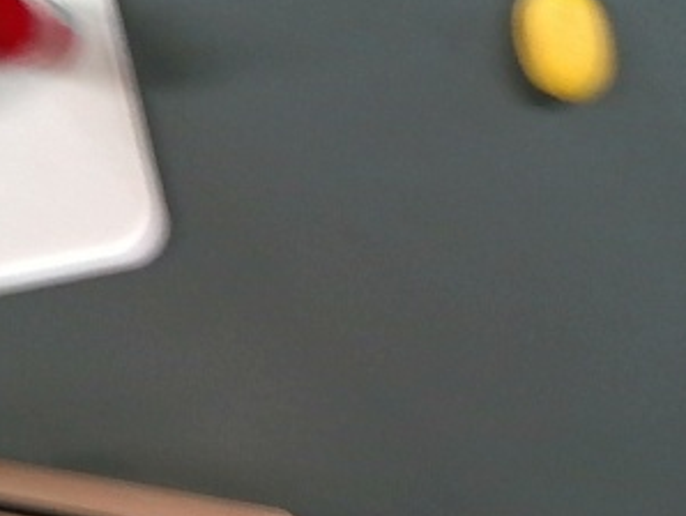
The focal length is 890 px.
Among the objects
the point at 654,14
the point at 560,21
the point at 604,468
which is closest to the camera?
the point at 560,21

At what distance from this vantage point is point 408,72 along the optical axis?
2.057 feet

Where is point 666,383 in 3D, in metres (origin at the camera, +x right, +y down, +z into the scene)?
(0.248, 0.096, 0.672)

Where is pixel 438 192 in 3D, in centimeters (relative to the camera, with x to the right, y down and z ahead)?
(6.9, -4.7, 64.2)

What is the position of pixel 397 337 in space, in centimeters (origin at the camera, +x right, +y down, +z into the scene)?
(4.0, 5.9, 65.9)

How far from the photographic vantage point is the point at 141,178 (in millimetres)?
632

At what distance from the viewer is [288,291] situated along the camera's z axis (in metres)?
0.651

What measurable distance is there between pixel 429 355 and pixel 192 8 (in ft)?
0.987

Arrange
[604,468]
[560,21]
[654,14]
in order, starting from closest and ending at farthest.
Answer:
1. [560,21]
2. [654,14]
3. [604,468]

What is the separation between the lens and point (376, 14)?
2.035ft

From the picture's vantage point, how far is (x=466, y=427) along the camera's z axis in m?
0.673

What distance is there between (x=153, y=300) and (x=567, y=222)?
1.010 feet

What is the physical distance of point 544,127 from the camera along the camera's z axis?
0.637m

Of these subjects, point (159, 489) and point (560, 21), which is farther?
point (159, 489)

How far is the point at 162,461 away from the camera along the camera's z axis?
2.191 ft

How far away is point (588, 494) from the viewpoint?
0.686 meters

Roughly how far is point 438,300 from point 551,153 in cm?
13.4

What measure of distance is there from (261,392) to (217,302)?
75 mm

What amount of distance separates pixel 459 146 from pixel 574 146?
0.275ft

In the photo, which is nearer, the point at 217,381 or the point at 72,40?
the point at 72,40

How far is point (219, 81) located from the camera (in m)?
0.624

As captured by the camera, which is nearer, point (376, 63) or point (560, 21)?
point (560, 21)

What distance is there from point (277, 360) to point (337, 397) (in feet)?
0.174
